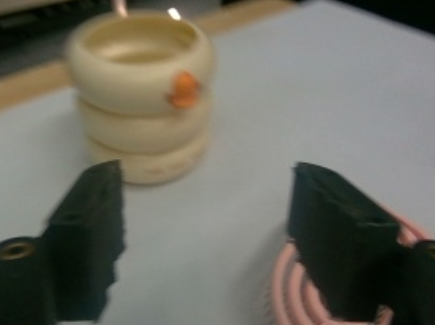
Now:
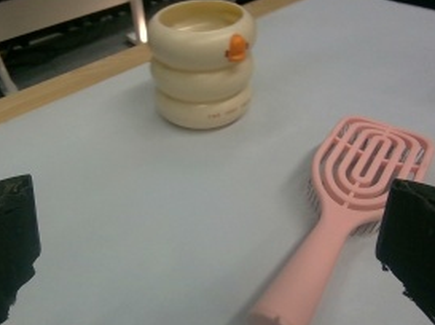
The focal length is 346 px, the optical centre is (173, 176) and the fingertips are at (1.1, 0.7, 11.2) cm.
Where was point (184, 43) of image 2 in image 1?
[110, 81]
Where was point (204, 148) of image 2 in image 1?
[139, 214]
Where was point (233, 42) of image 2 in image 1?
[178, 82]
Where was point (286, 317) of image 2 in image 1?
out of view
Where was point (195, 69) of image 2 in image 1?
[128, 113]
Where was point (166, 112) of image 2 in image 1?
[95, 158]
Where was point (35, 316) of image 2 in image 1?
out of view
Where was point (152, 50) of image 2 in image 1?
[73, 83]
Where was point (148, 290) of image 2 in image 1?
out of view
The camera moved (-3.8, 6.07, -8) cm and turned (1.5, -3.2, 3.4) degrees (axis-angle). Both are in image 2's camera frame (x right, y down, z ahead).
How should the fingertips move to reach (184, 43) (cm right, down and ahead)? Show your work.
Match in image 1: (110, 81)
Lens distortion: small
With the camera's turn undone = (110, 81) rotated by (-1.5, 3.2, -3.4) degrees = (125, 95)
Parallax in x = 125 - 184 = -59 px
Pixels from centre = 125 - 173 = -48 px
Depth = (focal length × move right - pixels from centre × move ahead) / parallax = (346 × (-3.8) - (-48) × (-8)) / (-59) = (-1314.8 - 384) / (-59) = -1698.8 / (-59) = 28.8 cm
Right of the camera = (x - centre x) × depth / focal length = (184 - 173) × 28.8 / 346 = 0.9 cm
Down from the camera = (y - centre y) × depth / focal length = (43 - 176) × 28.8 / 346 = -11.1 cm
From the fingertips = (right, down, depth) - fingertips = (0.9, -11.1, 28.8) - (1.1, 0.7, 11.2) = (-0.2, -11.8, 17.6) cm
Would closing now pinch that exact spot? no
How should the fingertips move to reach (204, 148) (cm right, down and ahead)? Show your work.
Match in image 1: (139, 214)
Lens distortion: small
With the camera's turn undone = (139, 214) rotated by (-1.5, 3.2, -3.4) degrees = (161, 224)
Parallax in y = 224 - 148 = 76 px
Pixels from centre = 224 - 176 = 48 px
Depth = (focal length × move down - pixels from centre × move ahead) / parallax = (346 × 6.07 - 48 × (-8)) / 76 = (2100.22 - (-384)) / 76 = 2484.22 / 76 = 32.7 cm
Right of the camera = (x - centre x) × depth / focal length = (204 - 173) × 32.7 / 346 = 2.9 cm
Down from the camera = (y - centre y) × depth / focal length = (148 - 176) × 32.7 / 346 = -2.6 cm
From the fingertips = (right, down, depth) - fingertips = (2.9, -2.6, 32.7) - (1.1, 0.7, 11.2) = (1.8, -3.3, 21.5) cm
Would closing now pinch that exact spot? no
